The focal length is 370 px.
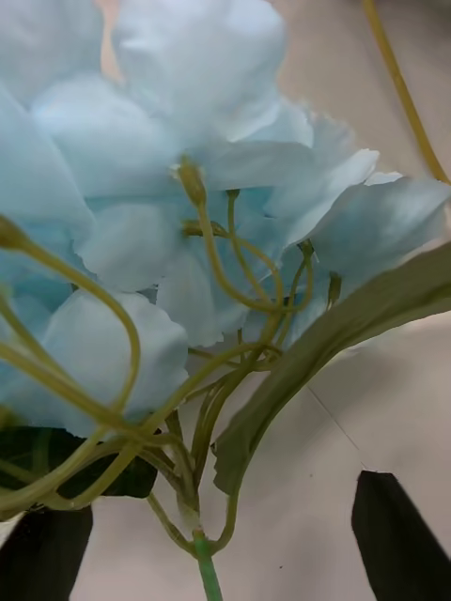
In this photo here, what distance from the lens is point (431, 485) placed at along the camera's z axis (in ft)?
0.423

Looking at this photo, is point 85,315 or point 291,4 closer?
point 85,315

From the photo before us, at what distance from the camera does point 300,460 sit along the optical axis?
0.131 metres

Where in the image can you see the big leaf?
(320, 347)

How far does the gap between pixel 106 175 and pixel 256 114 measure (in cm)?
3.2

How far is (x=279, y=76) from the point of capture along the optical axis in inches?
5.51

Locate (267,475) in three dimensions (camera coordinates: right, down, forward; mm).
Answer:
(16, 62, 130)

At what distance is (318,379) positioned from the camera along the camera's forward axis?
0.132 m

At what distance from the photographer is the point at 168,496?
0.131 m

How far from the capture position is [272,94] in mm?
73

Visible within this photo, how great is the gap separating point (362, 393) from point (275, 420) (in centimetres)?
3.2

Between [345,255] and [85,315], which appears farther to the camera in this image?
[345,255]

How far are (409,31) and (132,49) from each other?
0.130m

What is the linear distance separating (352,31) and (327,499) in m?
0.175

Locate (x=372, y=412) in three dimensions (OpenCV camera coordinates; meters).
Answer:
(0.053, 0.040, 0.131)

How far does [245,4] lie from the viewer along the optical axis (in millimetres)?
65

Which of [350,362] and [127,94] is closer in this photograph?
[127,94]

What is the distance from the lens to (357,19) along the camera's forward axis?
14.1cm
